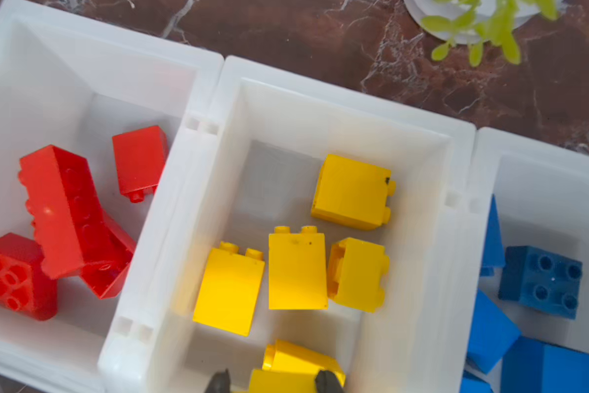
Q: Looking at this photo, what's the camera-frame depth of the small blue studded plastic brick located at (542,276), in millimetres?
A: 195 millimetres
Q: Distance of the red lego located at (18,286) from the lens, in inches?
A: 7.5 inches
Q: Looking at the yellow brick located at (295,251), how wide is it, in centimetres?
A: 3.1 centimetres
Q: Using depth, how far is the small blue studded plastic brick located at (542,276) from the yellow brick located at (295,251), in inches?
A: 5.8 inches
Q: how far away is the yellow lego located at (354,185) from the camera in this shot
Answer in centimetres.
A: 19.4 centimetres
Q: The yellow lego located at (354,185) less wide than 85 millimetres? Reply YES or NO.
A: YES
